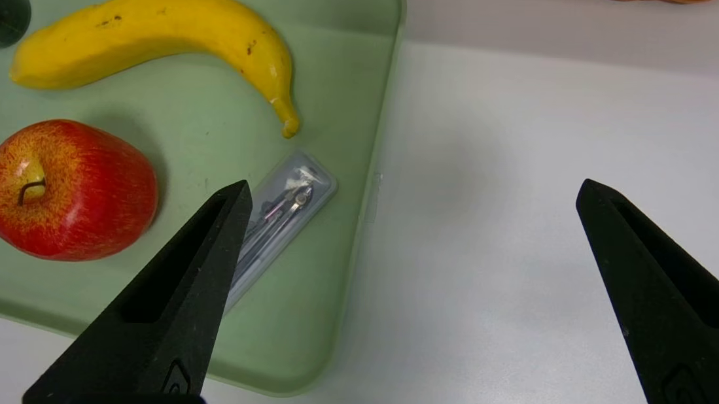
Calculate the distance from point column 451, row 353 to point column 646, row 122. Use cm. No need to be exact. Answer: About 17 centimeters, straight-line.
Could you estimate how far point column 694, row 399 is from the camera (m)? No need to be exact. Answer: 0.07 meters, roughly.
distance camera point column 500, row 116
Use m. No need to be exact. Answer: The depth is 0.25 meters.
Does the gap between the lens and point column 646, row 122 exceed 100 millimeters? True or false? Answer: true
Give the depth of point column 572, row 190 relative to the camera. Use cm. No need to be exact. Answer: 24 centimeters from the camera.
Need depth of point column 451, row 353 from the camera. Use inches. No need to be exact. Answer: Close to 9 inches.
